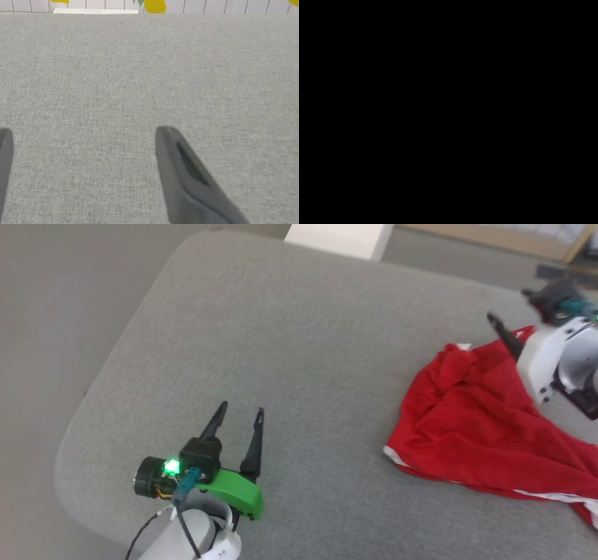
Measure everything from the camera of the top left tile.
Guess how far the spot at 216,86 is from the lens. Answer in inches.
Maybe 12.0 inches.

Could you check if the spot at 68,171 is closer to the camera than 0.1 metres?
no

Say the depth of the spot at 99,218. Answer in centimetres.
Roughly 20.3 centimetres.

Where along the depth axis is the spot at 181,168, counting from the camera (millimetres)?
The spot at 181,168 sits about 93 millimetres away.

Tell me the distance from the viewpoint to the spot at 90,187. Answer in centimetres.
Roughly 21.8 centimetres from the viewpoint.

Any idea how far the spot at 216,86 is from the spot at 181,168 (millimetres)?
Roughly 219 millimetres.

